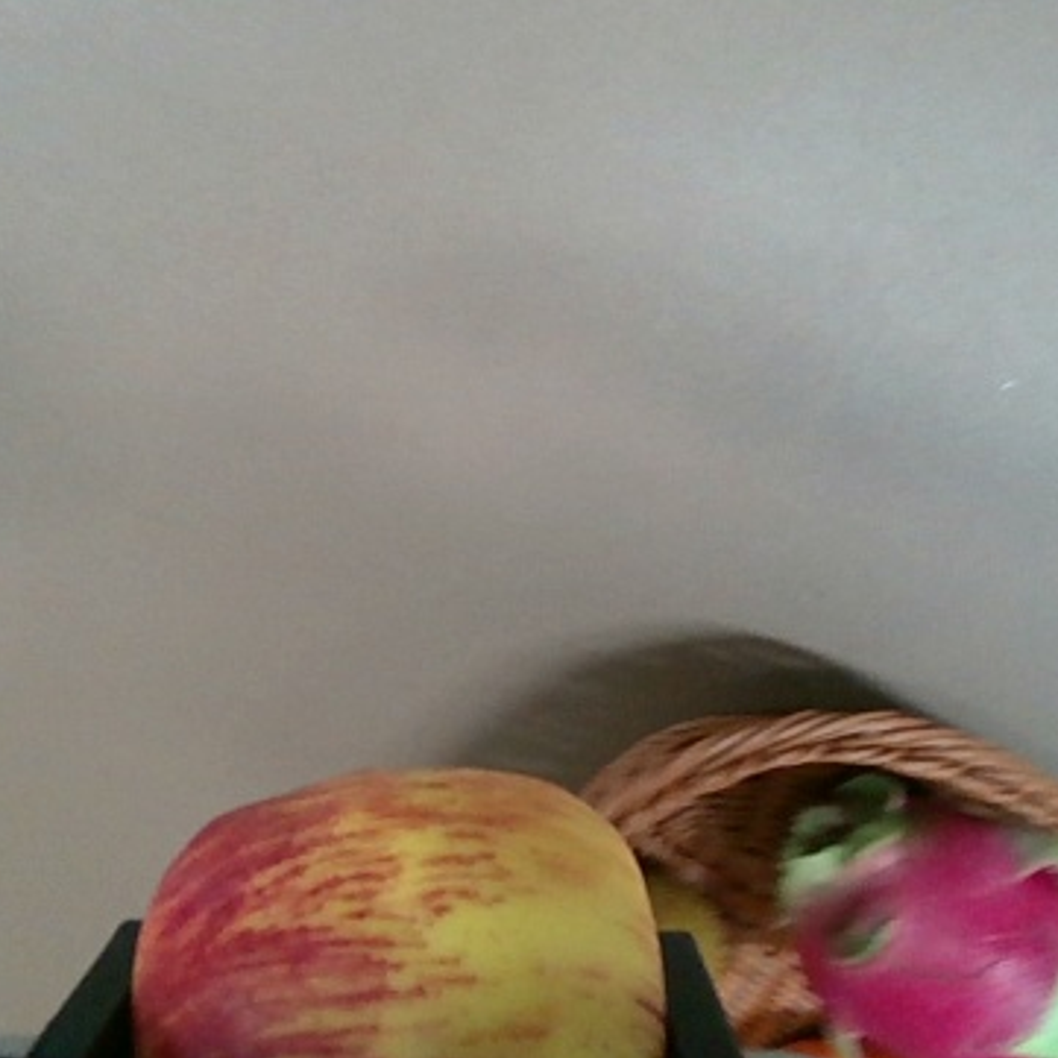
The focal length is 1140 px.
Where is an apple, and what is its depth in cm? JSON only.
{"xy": [400, 980], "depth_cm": 10.8}
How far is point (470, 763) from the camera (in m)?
0.461
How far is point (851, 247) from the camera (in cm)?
39.3
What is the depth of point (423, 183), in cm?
36.9
